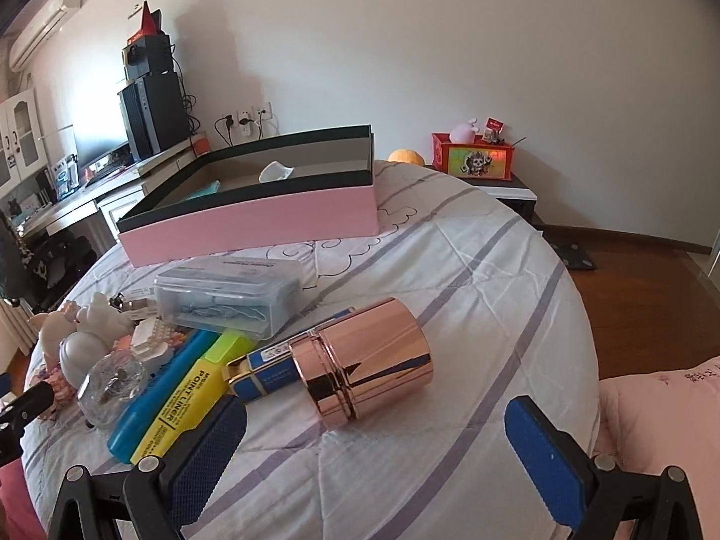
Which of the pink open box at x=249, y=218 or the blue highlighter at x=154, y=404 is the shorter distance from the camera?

The blue highlighter

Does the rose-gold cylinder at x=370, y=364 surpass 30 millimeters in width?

Yes

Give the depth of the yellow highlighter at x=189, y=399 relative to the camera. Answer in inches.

5.5 inches

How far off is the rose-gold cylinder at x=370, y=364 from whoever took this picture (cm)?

12.2 centimeters

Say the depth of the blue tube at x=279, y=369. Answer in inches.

6.0 inches

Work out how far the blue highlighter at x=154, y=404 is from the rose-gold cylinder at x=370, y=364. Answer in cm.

12.5 centimeters

